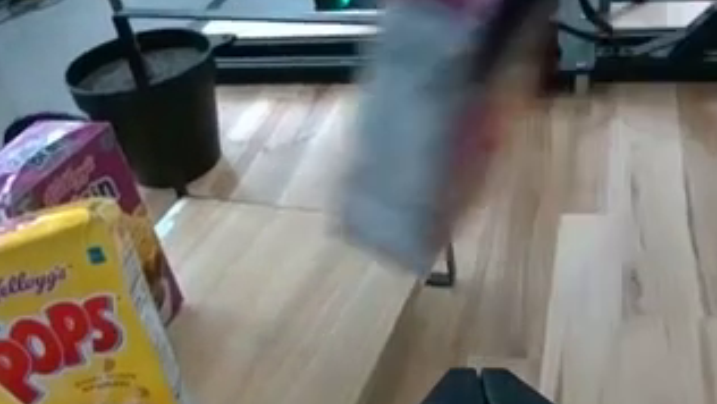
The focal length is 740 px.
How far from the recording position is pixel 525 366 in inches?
16.40

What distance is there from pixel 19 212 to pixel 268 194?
0.957ft

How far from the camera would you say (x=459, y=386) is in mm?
95

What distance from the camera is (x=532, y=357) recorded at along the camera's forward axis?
0.422m

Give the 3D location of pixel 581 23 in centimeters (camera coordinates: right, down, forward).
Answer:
(21.4, -16.9, 70.5)

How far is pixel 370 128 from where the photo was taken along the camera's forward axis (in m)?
0.265

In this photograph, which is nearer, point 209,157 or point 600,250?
point 600,250

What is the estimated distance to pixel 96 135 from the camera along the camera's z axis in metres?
0.371

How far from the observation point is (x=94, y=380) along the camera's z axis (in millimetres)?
311

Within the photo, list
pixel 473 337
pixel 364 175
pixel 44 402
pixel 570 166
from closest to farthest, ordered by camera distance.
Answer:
pixel 364 175 < pixel 44 402 < pixel 473 337 < pixel 570 166

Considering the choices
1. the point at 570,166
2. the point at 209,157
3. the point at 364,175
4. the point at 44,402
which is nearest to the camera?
the point at 364,175

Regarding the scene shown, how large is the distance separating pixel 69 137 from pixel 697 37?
20.92 inches

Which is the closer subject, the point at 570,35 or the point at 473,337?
the point at 473,337

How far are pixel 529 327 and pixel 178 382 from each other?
21.6cm

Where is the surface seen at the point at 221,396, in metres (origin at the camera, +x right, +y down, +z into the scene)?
(-0.070, 0.100, 0.377)

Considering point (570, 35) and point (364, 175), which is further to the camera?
point (570, 35)

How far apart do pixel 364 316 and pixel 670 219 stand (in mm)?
243

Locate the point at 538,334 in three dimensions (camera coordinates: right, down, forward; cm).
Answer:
(11.0, 8.1, 43.7)

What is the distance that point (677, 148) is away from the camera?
1.889 feet

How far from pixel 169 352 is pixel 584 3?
0.552 meters

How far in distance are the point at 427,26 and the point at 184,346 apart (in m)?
0.253

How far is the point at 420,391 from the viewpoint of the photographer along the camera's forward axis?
1.362ft

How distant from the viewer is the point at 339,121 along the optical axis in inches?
27.51
